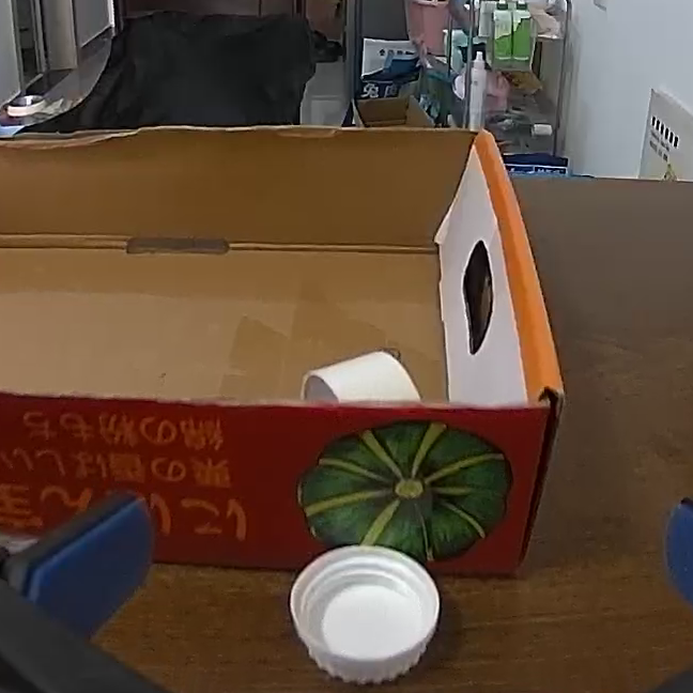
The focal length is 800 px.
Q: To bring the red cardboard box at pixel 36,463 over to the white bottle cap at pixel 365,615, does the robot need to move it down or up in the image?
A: down
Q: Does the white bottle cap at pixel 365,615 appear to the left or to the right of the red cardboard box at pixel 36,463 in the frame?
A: right
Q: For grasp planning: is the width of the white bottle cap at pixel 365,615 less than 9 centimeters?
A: yep
